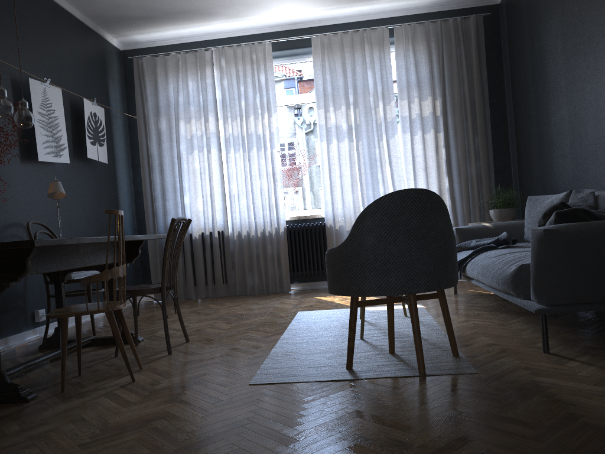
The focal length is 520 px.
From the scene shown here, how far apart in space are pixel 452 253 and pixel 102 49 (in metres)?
4.82

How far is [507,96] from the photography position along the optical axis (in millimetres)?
5669

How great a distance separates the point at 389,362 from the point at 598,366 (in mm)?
888

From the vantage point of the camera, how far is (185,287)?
5961 mm

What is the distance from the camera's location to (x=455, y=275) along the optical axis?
241 cm

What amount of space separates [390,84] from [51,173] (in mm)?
3498

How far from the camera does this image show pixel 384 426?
173 centimetres

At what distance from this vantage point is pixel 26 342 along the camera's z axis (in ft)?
12.9

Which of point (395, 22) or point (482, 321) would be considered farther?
point (395, 22)

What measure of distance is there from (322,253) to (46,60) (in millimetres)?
3239

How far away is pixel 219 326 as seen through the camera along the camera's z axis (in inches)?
157

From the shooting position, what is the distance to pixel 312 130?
6.13 metres

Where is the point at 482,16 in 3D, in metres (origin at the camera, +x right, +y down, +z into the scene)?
(1.90, -2.31, 5.53)

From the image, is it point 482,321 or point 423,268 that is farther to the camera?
point 482,321

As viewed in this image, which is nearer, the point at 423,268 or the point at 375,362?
the point at 423,268

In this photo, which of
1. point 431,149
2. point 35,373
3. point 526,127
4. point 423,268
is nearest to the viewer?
point 423,268

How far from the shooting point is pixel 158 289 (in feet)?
10.4

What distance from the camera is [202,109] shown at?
5919 millimetres

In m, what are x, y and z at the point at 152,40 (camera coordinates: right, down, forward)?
(-1.74, -2.25, 6.05)

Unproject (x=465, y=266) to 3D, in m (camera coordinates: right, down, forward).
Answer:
(1.19, 0.23, 3.81)

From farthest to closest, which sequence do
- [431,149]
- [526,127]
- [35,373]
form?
[431,149] > [526,127] > [35,373]

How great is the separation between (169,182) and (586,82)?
4204 millimetres

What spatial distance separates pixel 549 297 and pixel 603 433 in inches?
38.6
